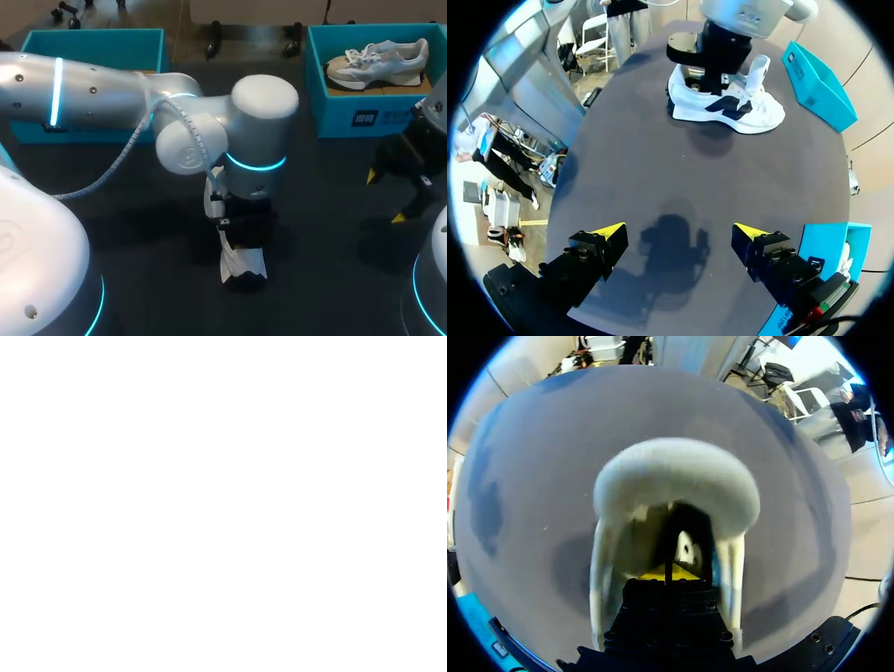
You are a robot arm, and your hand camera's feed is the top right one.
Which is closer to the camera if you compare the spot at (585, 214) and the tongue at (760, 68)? the tongue at (760, 68)
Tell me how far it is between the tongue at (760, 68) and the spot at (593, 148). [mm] 385 millimeters
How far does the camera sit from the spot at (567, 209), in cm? 26.8 centimeters
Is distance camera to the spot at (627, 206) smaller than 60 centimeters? yes
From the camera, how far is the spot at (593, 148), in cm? 30.7 centimeters
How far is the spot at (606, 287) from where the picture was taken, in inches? 8.8 inches
